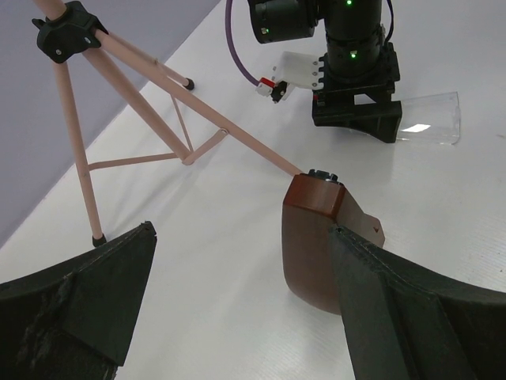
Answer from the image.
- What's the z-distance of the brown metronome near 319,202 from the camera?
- About 20.8 centimetres.
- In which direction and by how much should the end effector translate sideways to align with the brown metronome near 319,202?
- 4.9 centimetres to the right.
